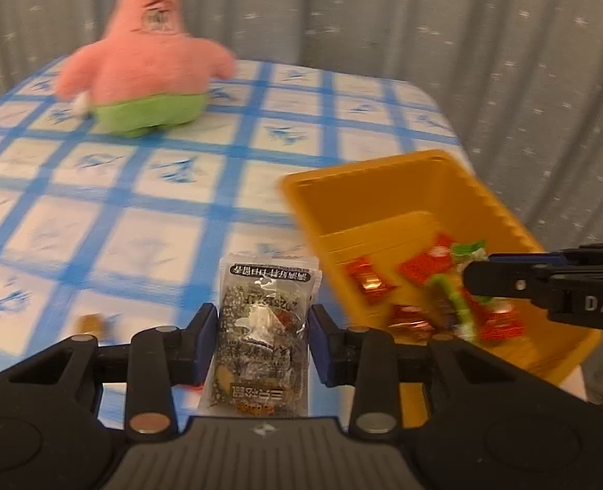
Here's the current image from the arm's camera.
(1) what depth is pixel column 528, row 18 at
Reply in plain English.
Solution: Depth: 25.0 in.
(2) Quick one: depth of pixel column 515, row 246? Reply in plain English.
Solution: 13.5 in, roughly.
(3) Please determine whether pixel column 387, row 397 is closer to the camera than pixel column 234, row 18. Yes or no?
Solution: Yes.
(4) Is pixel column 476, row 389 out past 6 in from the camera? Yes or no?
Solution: No.
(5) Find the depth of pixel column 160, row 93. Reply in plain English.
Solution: The camera is 16.4 in from pixel column 160, row 93.
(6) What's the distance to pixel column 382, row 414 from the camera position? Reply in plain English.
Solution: Looks like 2.6 in.
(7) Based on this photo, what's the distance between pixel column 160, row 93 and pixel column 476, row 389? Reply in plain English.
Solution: About 17.9 in apart.
